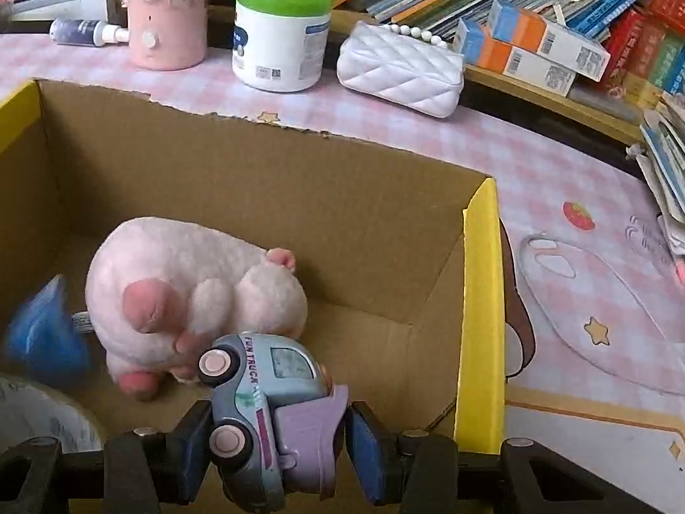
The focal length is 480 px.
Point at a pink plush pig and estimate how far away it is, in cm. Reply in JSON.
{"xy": [168, 284], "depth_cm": 18.3}
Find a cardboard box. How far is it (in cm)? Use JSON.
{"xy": [511, 24], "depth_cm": 41.4}
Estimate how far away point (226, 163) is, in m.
0.222
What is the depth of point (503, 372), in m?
0.130
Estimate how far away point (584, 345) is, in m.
0.287
